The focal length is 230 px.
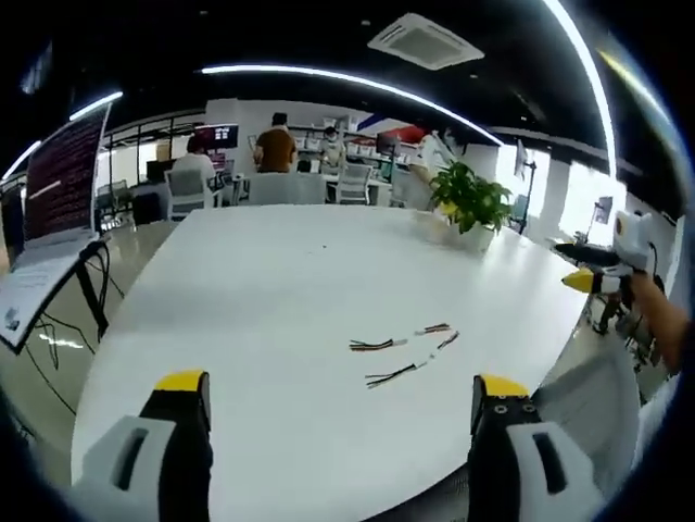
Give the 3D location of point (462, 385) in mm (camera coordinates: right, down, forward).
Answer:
(168, 163, 267)

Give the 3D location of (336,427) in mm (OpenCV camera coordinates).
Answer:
(-9, 169, 207)

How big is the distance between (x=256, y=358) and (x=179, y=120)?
20.949 feet

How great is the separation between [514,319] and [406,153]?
612.5cm

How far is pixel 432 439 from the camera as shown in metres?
0.20

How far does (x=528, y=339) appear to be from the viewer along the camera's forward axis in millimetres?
357

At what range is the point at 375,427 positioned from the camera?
0.21 m

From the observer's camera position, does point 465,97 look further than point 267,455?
Yes

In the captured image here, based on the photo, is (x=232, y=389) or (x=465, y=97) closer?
(x=232, y=389)

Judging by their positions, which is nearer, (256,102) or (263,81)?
(263,81)

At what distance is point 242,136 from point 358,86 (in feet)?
9.50

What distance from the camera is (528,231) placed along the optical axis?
12.946ft

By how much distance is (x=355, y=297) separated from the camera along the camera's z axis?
445 mm

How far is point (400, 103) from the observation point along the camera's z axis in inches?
175.71

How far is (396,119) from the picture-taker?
16.664ft

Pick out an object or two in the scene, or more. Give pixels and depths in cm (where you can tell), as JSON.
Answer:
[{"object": "stand", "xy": [43, 228]}, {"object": "potted plant", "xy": [467, 201], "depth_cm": 72.5}, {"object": "white table", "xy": [272, 283], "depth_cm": 45.3}]

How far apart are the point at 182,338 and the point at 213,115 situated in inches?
232.59

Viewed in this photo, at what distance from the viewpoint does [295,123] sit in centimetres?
461.4
